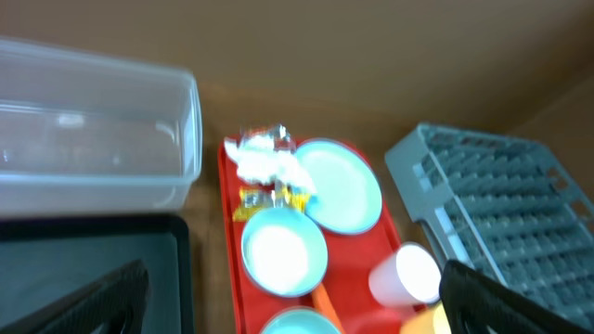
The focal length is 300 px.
[INFO] range delta point column 338, row 59 minus point column 316, row 204: 4 inches.
[INFO] point column 34, row 146 camera depth: 15 inches.
[INFO] measured depth of point column 481, row 54: 26 inches.
[INFO] farther item, point column 429, row 212 vs point column 580, row 182: Point column 580, row 182.
[INFO] point column 408, row 191 z-depth: 23 inches.
[INFO] est. distance point column 408, row 191 to point column 580, row 182: 21 inches.
[INFO] Euclidean point column 338, row 59–point column 34, row 146: 20 inches.
